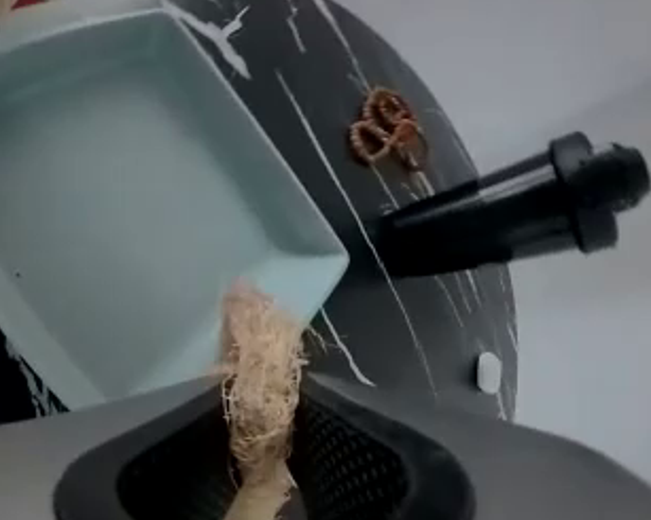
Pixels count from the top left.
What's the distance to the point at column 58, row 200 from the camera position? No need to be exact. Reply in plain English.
Along the camera's viewing axis, the point at column 58, row 200 is 0.12 meters out.
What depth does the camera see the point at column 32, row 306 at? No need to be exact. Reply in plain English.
The depth at the point at column 32, row 306 is 0.11 meters.
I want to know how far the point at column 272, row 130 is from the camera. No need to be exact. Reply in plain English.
The camera sees the point at column 272, row 130 at a depth of 0.24 meters.
